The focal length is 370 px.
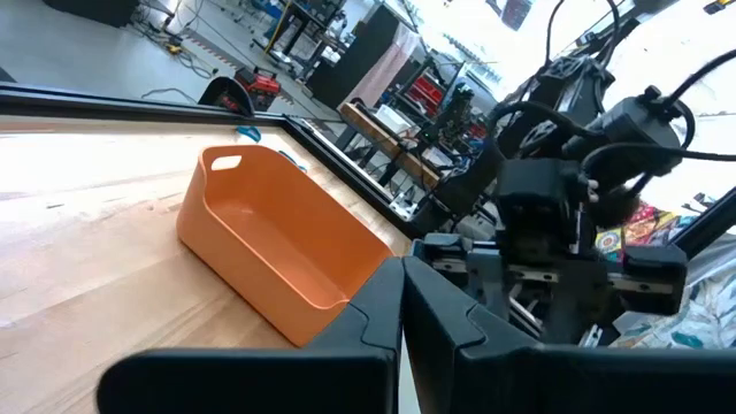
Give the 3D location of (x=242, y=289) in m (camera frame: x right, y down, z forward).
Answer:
(-0.110, 0.068, 0.320)

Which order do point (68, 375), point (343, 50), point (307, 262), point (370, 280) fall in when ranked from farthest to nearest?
point (343, 50)
point (307, 262)
point (68, 375)
point (370, 280)

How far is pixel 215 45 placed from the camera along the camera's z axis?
4375 millimetres

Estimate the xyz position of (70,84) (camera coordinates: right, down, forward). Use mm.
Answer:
(-1735, -728, 2132)

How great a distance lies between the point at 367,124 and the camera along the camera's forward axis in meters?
1.958

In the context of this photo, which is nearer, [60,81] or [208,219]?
[208,219]

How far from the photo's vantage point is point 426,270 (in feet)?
0.307

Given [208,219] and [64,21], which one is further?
[64,21]

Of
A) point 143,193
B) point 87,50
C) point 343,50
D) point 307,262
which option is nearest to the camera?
point 143,193

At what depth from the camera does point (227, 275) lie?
0.320m

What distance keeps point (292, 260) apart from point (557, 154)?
0.297 metres

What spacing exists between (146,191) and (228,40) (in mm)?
4958

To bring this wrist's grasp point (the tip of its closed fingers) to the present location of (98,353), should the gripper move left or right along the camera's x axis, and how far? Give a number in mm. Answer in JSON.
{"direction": "left", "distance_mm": 170}

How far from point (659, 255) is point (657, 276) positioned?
15mm

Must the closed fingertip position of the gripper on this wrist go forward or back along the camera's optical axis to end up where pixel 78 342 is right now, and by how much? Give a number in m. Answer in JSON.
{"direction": "forward", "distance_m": 0.106}

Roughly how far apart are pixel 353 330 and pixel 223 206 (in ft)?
1.240

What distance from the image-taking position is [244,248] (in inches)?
11.90

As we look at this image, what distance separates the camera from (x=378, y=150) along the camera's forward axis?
6.799 ft

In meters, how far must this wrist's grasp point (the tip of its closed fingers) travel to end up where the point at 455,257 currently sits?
0.223

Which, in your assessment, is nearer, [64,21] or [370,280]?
[370,280]

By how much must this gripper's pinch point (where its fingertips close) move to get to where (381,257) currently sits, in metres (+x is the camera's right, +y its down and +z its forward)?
(0.002, 0.034, 0.311)

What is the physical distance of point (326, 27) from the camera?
4335mm

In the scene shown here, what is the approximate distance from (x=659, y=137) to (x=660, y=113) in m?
0.027

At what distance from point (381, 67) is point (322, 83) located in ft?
2.500

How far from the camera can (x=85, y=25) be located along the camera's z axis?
2886 mm

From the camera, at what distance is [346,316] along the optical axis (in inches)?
2.71

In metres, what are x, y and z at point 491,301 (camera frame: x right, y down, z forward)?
(0.092, 0.069, 0.282)
